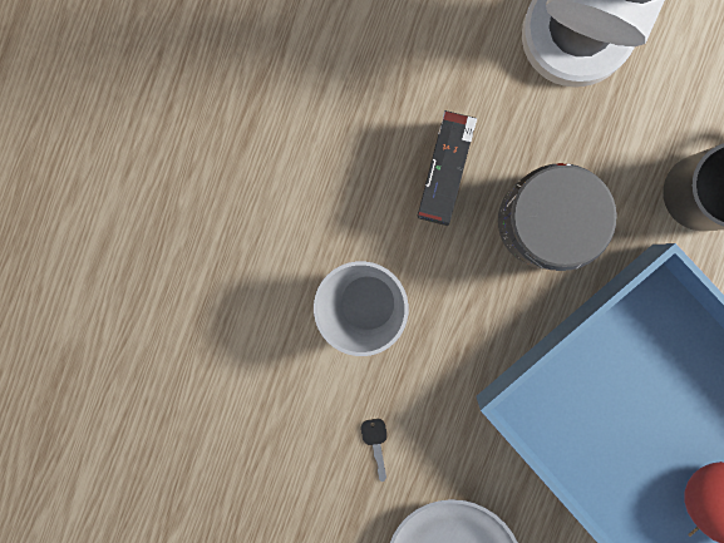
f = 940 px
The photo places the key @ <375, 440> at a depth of 0.834 metres.
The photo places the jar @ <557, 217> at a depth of 0.713 metres.
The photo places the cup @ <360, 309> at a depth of 0.833 metres.
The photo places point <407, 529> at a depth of 0.821 metres.
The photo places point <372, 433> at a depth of 0.834 metres.
